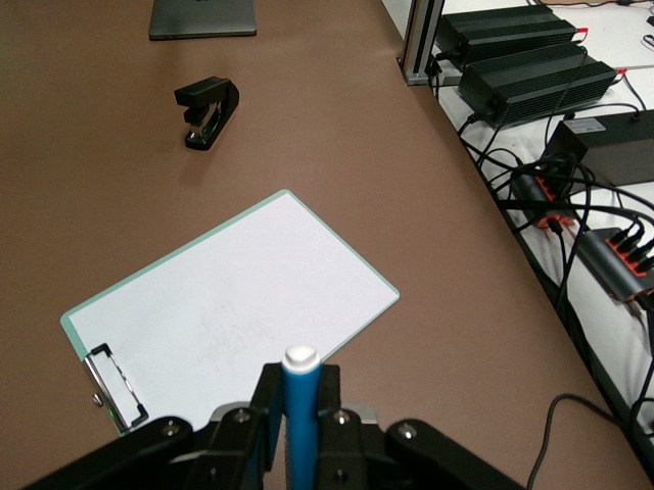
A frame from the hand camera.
depth check: the point at (323, 317) vs the blue marker near (300, 412), which is farther
Use a full sentence.
Answer: Of the point at (323, 317) and the blue marker near (300, 412), the camera is farther from the point at (323, 317).
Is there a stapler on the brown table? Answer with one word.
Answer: Yes
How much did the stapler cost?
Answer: I can't tell what the stapler cost from this photo.
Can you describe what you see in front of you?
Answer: I'm looking down at a brown tabletop with a clipboard holding blank white paper, a black stapler, and part of a dark flat object at the top edge. My gripper is holding a blue marker-like object with a white end. To the right, black boxes and a tangle of black cables sit on a white surface.
Tell me the distance between the camera and the point at (234, 255). Tell me briefly.
Answer: The point at (234, 255) is at a depth of 0.480 meters.
